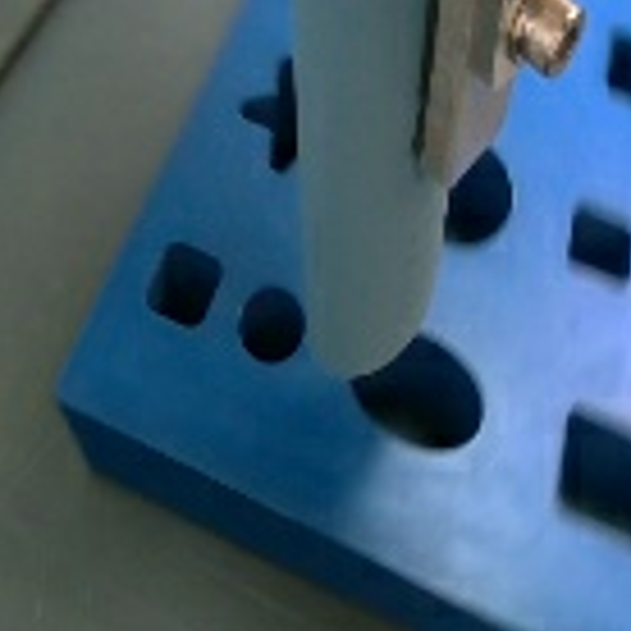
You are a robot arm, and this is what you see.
Now determine: pixel (477, 52) or pixel (276, 25), which is farther from the camera?
Pixel (276, 25)

From the camera, how far is pixel (313, 38), in mm?
120 millimeters

What depth does the camera see pixel (614, 185) at, in mm?
271 millimeters

Guess how far pixel (299, 235) is from the lens. (in mm)
259 millimeters

